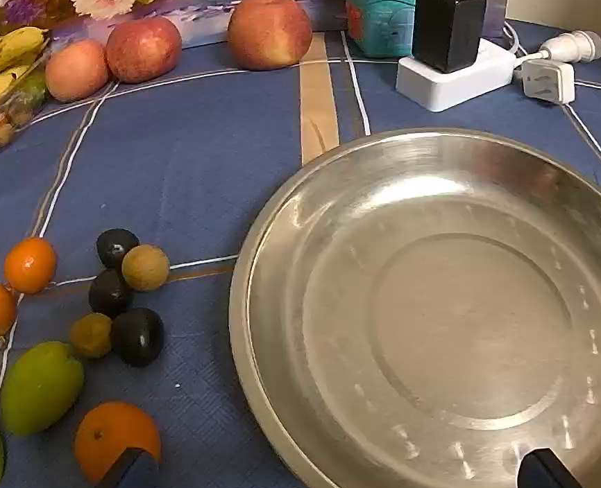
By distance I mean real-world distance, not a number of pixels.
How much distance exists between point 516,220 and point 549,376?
101 millimetres

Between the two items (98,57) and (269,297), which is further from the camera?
(98,57)

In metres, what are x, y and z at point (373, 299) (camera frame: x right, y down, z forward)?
(0.037, 0.028, 0.215)

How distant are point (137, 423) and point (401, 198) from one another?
0.622ft

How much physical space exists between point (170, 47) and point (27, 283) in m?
0.268

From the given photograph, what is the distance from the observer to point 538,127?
0.307 m

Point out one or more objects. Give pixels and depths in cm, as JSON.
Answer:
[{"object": "steel plate", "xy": [268, 243], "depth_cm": 20.8}]

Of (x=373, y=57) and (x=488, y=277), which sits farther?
(x=373, y=57)

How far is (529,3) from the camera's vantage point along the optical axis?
452 mm

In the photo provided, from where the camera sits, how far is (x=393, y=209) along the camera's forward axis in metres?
0.249

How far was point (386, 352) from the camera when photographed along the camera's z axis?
0.641 feet

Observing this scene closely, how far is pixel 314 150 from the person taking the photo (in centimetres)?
28.5

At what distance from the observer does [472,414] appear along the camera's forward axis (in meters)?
0.172

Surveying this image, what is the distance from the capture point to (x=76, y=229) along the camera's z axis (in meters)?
0.269

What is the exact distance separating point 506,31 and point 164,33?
0.376 m

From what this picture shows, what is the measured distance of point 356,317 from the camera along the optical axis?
209 mm

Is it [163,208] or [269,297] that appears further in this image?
[163,208]

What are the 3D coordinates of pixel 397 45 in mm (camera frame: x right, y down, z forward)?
(86, -194, 369)
